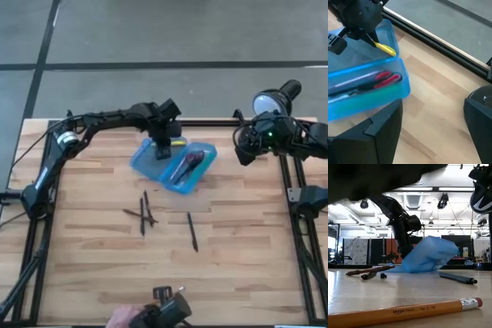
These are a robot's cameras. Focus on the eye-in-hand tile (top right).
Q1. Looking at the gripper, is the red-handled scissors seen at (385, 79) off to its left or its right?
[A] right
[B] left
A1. B

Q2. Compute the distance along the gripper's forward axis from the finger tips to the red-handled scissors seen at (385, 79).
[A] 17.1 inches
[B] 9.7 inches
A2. B

